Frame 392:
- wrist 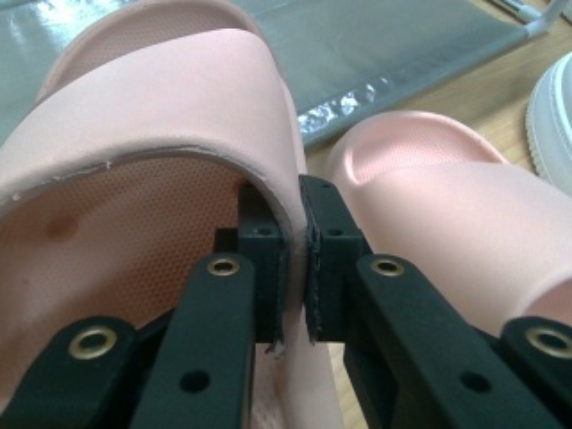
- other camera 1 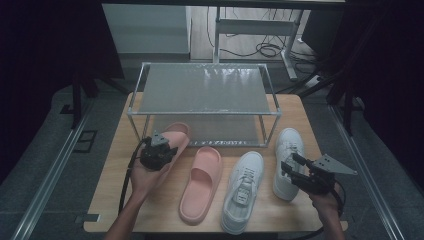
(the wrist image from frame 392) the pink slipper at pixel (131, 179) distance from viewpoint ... 14 centimetres.
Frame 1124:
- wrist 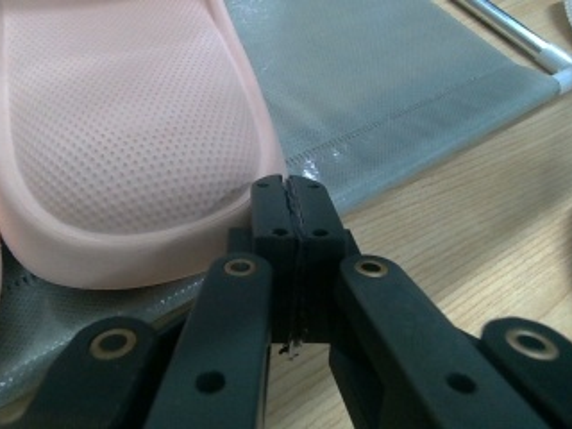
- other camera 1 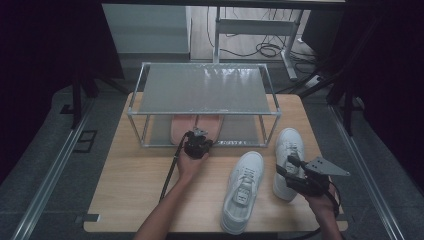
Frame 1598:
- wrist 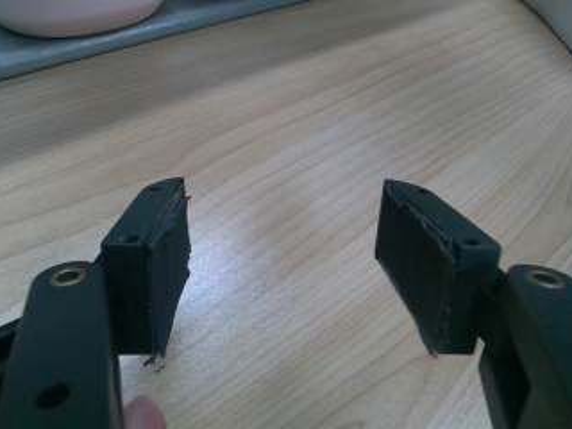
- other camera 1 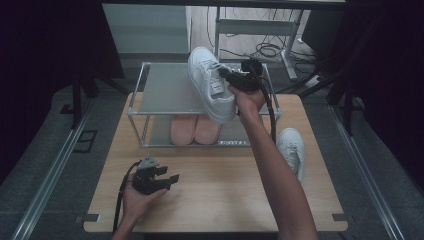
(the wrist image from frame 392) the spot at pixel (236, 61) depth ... 13 centimetres.
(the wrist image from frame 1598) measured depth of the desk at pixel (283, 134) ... 19 centimetres.
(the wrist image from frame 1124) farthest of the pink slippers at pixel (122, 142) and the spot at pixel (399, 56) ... The spot at pixel (399, 56).
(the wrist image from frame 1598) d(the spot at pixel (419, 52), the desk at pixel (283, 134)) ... 14 centimetres.
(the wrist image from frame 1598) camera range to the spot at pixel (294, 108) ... 20 centimetres.
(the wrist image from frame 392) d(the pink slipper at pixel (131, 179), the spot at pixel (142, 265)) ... 3 centimetres.
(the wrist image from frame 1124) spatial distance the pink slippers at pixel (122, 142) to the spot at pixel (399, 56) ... 16 centimetres.
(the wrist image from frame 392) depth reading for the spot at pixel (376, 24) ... 32 centimetres.
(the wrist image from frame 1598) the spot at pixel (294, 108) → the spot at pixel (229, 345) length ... 13 centimetres.
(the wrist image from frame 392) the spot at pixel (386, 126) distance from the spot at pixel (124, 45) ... 13 centimetres.
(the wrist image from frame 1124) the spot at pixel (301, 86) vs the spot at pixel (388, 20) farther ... The spot at pixel (388, 20).
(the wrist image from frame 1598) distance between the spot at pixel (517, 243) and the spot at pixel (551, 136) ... 10 centimetres.
